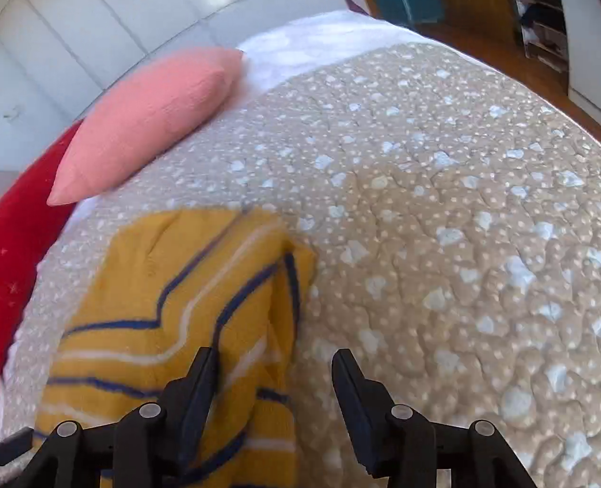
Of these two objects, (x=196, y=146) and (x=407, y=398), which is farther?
(x=196, y=146)

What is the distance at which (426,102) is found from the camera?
0.245 metres

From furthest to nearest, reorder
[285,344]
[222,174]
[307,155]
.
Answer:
[222,174]
[307,155]
[285,344]

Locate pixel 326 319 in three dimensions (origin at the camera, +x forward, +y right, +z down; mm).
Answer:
(159, 15, 42)

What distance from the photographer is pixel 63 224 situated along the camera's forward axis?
2.000ft

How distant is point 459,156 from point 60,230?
859 millimetres

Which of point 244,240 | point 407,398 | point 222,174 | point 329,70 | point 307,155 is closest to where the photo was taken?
point 407,398

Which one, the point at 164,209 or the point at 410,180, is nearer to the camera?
the point at 410,180

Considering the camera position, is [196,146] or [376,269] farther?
[196,146]

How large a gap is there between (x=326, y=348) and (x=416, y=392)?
0.177 feet

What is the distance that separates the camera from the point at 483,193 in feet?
0.536

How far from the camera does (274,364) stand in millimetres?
135

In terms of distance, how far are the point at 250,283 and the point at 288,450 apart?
8.7cm

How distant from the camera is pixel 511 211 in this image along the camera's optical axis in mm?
147

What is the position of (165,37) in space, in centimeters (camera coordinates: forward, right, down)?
(136.7, -79.3, -135.1)

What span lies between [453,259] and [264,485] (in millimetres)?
148

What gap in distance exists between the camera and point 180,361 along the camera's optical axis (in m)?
0.124

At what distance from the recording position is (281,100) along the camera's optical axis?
372 millimetres

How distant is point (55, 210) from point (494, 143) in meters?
0.898

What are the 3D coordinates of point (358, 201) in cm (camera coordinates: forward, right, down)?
(20.3, 4.1, -3.1)

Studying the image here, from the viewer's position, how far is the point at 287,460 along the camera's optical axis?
102 millimetres

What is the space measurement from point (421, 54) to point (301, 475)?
475 millimetres

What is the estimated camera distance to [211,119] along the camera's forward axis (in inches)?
17.98
